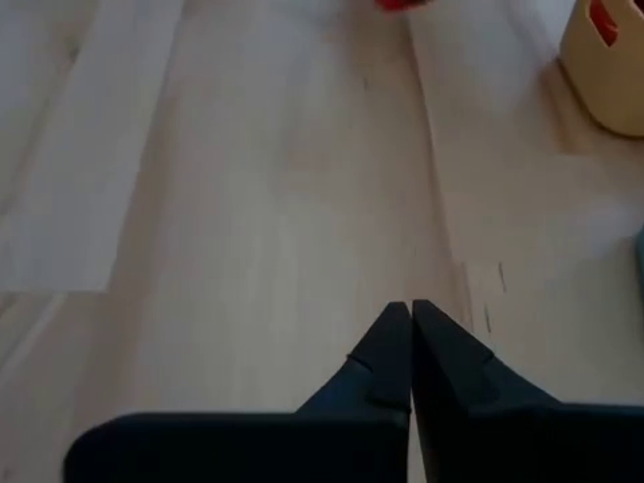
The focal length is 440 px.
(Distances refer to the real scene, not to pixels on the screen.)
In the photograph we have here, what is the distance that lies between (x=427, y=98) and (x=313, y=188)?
3.51 inches

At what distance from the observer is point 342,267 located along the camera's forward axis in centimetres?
18.1

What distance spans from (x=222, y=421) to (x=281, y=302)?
0.446 ft

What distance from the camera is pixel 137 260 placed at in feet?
0.59

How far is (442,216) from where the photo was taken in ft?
0.64

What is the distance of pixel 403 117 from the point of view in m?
0.23

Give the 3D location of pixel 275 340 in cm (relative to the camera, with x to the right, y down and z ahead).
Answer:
(-1.7, 3.7, 16.5)

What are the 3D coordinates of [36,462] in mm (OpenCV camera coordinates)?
(-89, 69, 142)

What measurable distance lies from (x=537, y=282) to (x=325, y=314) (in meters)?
0.09

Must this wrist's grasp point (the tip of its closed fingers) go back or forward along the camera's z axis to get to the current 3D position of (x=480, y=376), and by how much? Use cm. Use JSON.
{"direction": "back", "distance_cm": 4.3}

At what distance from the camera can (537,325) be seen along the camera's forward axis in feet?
0.56

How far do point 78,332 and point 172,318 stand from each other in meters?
0.03

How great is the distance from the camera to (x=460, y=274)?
181 millimetres

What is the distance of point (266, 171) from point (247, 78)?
0.07m

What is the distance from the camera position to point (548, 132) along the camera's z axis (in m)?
0.23

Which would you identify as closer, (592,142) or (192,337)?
(192,337)

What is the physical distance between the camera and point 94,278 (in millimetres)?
175

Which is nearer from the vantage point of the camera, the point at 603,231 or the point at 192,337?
the point at 192,337

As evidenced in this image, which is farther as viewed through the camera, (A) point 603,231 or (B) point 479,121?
(B) point 479,121

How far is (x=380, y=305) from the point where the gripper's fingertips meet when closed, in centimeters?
6.5

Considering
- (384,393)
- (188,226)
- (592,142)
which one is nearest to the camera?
(384,393)

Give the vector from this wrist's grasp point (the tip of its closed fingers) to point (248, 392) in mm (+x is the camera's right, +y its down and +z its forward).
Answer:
(-45, 34, 47)

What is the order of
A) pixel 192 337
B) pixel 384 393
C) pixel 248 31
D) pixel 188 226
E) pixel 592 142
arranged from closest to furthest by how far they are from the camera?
pixel 384 393
pixel 192 337
pixel 188 226
pixel 592 142
pixel 248 31

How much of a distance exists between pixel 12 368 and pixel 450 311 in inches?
6.24

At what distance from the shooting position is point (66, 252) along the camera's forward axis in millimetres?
180

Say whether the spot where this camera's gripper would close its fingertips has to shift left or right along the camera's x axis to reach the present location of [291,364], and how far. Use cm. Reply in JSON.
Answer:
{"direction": "left", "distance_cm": 3.0}

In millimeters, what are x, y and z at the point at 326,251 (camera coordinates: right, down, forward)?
(2, 4, 185)
